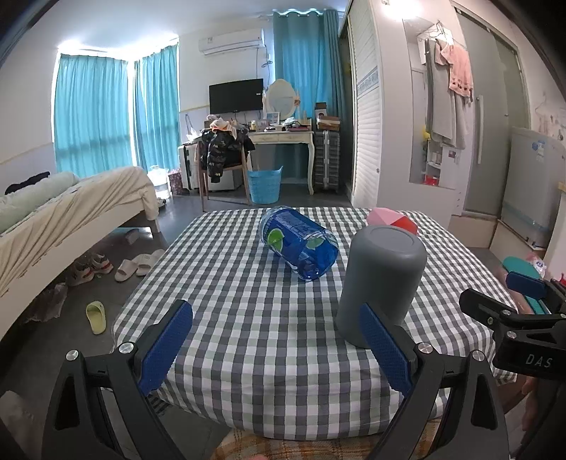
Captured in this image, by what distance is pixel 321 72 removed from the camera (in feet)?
6.604

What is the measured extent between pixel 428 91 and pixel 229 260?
1429 millimetres

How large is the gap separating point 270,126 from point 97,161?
2.473 metres

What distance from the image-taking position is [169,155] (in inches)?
114.88

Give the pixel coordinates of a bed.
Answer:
(71, 212)

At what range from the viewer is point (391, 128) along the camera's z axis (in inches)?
38.26

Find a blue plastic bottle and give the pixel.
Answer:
(301, 244)

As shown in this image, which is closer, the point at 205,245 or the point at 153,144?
the point at 205,245

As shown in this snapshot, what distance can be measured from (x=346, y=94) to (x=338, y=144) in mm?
738

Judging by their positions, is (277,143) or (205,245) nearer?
(205,245)

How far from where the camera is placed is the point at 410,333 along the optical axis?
18.2 cm

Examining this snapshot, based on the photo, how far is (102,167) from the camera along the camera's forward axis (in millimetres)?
2279

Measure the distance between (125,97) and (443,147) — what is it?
4.039 meters

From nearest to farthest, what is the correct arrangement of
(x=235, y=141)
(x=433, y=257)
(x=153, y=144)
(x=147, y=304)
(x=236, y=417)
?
(x=236, y=417), (x=147, y=304), (x=433, y=257), (x=235, y=141), (x=153, y=144)

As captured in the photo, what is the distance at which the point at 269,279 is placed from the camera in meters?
0.282

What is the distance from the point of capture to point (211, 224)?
1.441 feet

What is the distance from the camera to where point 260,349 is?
0.186m

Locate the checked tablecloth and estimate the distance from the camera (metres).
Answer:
[248,301], 0.245 metres

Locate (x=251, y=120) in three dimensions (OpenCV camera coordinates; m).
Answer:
(-0.300, -1.555, 2.454)

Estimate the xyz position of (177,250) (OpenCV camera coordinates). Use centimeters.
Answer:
(-16.8, 1.4, 35.0)

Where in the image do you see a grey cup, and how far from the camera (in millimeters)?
(380, 283), 146 millimeters
